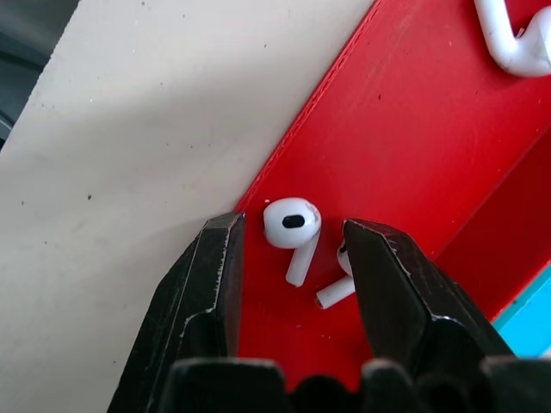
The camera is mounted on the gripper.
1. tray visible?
yes
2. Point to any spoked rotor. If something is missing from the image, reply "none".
none
